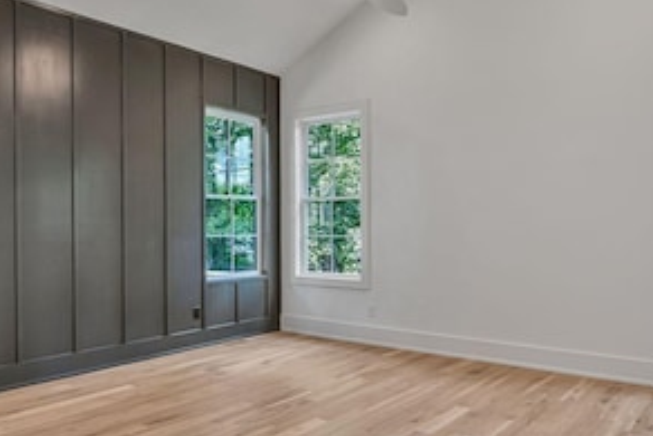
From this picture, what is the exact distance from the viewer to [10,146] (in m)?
4.55

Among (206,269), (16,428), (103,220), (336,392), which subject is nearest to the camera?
(16,428)

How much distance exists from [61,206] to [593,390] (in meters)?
4.20

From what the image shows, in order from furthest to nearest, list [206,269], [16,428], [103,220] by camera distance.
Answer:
[206,269]
[103,220]
[16,428]

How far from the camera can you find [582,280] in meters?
4.95

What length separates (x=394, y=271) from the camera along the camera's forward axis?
5964 mm

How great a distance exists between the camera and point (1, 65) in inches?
177

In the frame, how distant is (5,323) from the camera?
4490 mm

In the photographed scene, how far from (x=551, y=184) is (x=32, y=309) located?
4149 millimetres

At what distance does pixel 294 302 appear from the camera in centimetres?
674

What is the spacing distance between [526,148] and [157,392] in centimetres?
346

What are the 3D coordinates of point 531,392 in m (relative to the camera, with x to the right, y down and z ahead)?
(1.42, 1.22, 4.44)

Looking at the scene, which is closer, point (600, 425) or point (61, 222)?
point (600, 425)

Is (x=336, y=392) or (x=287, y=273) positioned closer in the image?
(x=336, y=392)

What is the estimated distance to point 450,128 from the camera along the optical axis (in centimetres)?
564

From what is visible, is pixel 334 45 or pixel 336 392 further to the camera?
pixel 334 45

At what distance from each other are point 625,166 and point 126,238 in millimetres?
4044

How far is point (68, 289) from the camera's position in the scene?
16.1 ft

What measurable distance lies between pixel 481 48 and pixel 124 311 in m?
3.82

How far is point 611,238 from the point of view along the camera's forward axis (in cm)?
483

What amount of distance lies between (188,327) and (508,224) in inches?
120

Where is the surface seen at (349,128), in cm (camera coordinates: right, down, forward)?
(23, -91, 641)

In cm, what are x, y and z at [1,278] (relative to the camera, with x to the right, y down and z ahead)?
(-235, 44, 447)
